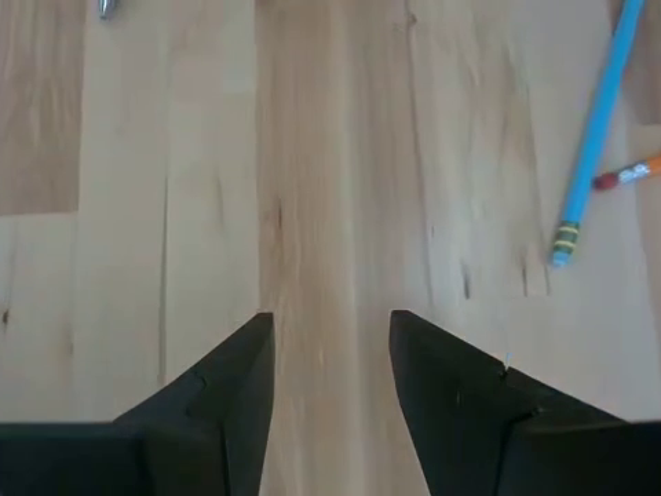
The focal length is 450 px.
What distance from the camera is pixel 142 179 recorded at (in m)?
0.21

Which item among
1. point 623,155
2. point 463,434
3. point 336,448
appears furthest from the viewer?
point 623,155

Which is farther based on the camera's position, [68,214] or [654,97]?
[654,97]

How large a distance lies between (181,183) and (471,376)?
171 millimetres

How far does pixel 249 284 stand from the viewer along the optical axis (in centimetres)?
20.2

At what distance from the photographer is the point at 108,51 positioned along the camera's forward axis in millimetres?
215

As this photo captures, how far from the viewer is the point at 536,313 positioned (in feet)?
0.68

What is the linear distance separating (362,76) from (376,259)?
9.0 centimetres

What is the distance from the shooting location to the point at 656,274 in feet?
0.69

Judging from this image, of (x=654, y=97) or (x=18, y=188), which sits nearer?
(x=18, y=188)

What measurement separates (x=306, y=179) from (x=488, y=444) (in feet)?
0.53

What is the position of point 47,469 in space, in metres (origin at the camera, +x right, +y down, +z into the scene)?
(-0.023, 0.018, 0.034)

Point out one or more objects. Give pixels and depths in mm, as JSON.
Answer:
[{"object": "light blue pencil", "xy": [594, 131], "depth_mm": 217}]

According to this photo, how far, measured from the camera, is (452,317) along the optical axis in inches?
8.06

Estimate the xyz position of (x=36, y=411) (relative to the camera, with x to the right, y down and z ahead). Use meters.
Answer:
(-0.133, 0.074, 0.189)

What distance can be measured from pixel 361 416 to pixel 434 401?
0.405 feet

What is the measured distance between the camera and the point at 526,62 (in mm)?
224

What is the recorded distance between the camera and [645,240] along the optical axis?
0.21 meters
